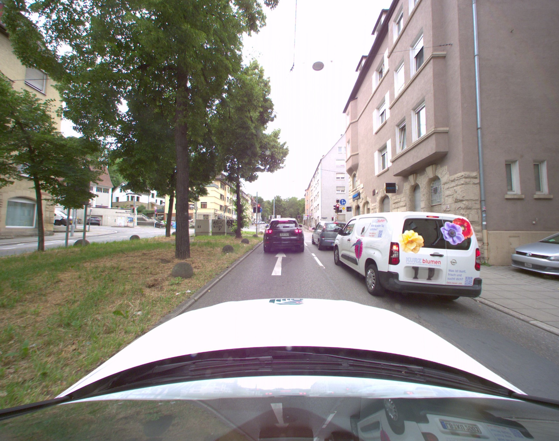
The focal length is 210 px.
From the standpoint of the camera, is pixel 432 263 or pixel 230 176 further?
pixel 230 176

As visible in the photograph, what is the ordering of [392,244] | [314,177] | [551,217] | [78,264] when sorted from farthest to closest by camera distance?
[314,177], [551,217], [78,264], [392,244]

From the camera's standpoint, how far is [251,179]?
629 inches

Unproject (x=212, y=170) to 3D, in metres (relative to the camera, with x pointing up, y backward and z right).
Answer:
(2.07, -8.88, -3.03)

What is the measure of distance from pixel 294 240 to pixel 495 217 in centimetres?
760

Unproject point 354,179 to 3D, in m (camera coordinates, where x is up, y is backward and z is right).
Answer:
(4.05, -21.56, 7.28)

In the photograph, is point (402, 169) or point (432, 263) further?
point (402, 169)

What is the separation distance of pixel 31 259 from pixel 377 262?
915cm

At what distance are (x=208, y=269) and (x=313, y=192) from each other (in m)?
50.9

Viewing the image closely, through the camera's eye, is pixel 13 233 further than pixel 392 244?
Yes

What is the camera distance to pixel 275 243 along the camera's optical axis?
9656 mm

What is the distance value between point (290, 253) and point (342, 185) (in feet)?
112

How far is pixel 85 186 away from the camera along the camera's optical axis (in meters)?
7.33

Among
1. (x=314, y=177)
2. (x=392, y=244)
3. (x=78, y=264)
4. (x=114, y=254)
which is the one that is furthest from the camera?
(x=314, y=177)

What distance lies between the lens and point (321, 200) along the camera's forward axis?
1676 inches

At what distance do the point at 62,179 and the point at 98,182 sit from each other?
987mm

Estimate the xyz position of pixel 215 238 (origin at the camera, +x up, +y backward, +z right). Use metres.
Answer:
(-1.30, -14.37, -4.67)

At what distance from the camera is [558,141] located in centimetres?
782

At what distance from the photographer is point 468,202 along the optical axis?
7.77 metres

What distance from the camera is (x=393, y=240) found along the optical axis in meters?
3.94

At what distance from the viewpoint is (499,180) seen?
7767mm

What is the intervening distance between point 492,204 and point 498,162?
1.58m

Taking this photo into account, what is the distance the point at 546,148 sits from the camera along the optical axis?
7.81m
